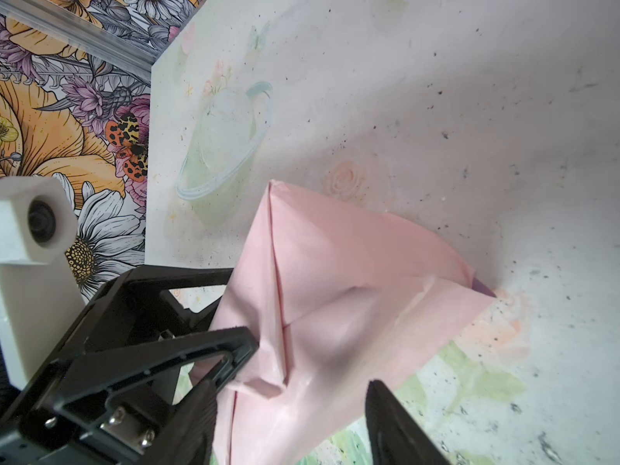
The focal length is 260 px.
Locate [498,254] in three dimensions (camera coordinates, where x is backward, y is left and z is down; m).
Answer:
(-0.177, -0.120, 0.014)

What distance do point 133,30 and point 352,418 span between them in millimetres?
779

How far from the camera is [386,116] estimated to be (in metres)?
0.231

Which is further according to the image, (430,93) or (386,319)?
(430,93)

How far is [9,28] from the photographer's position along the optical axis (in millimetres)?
471

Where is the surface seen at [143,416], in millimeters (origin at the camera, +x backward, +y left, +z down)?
(-114, 80, 82)

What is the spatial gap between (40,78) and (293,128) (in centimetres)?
59.1

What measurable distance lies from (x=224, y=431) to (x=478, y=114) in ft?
0.789

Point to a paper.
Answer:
[483, 287]

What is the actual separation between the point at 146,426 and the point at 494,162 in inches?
9.74

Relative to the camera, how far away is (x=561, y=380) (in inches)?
6.08

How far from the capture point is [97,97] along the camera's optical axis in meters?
0.573

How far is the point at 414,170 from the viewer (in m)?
0.213

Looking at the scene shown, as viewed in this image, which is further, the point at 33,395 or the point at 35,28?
the point at 35,28

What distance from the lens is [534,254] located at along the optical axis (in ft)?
0.545

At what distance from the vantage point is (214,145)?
0.408 metres

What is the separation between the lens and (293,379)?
0.108 meters

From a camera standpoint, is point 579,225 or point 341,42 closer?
point 579,225
